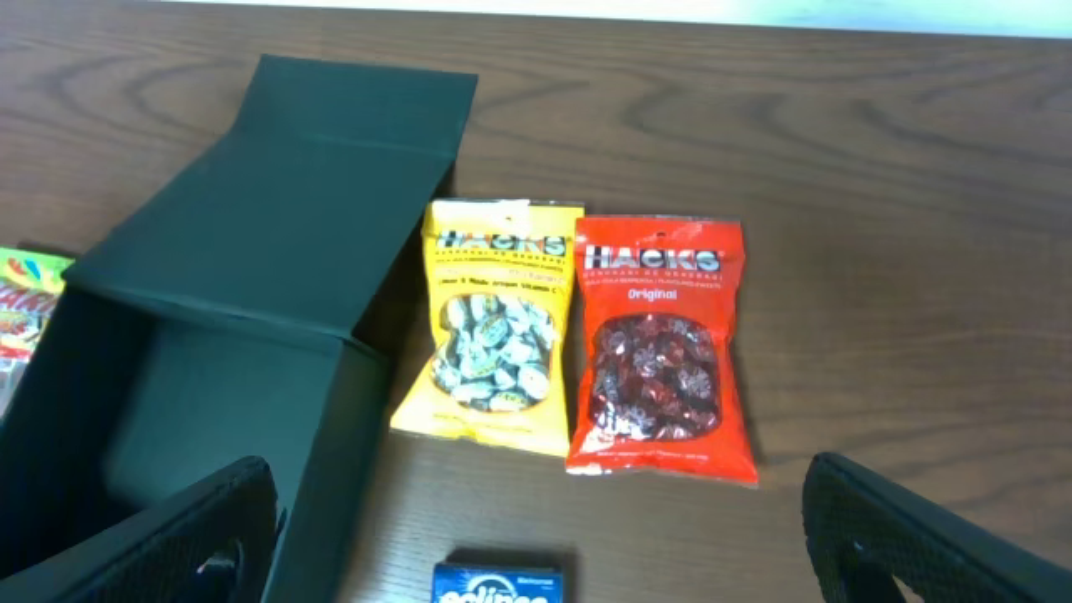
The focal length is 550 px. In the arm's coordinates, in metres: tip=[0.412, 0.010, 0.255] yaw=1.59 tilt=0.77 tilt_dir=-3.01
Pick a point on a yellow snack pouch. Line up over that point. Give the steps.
Yellow snack pouch: at (486, 396)
Spot straight below the gripper: (580, 490)
Gap right in the image ≈ -0.056 m
Gap up in the image ≈ 0.056 m
Image right, in the arm's axes = (cos(yaw), sin(yaw)) = (cos(1.59), sin(1.59)) = (-0.019, 1.000)
Image up, in the arm's axes = (-sin(yaw), cos(yaw)) = (-1.000, -0.019)
Move = gap right × image right + gap up × image up = -0.056 × (-0.019, 1.000) + 0.056 × (-1.000, -0.019) = (-0.055, -0.057) m
Goal = tip + move = (0.412, 0.010) + (-0.055, -0.057) = (0.357, -0.047) m
Length of the move = √((-0.055)² + (-0.057)²) = 0.079 m
Lined up before moving (within 0.02 m)? 0.079 ≥ 0.02, so no
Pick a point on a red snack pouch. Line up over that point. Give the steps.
Red snack pouch: at (660, 265)
Spot straight below the gripper: (580, 490)
Gap right in the image ≈ 0.057 m
Gap up in the image ≈ 0.140 m
Image right, in the arm's axes = (cos(yaw), sin(yaw)) = (cos(1.59), sin(1.59)) = (-0.019, 1.000)
Image up, in the arm's axes = (-sin(yaw), cos(yaw)) = (-1.000, -0.019)
Move = gap right × image right + gap up × image up = 0.057 × (-0.019, 1.000) + 0.140 × (-1.000, -0.019) = (-0.141, 0.054) m
Goal = tip + move = (0.412, 0.010) + (-0.141, 0.054) = (0.271, 0.064) m
Length of the move = √((-0.141)² + 0.054²) = 0.151 m
Lined up before moving (within 0.02 m)? 0.151 ≥ 0.02, so no
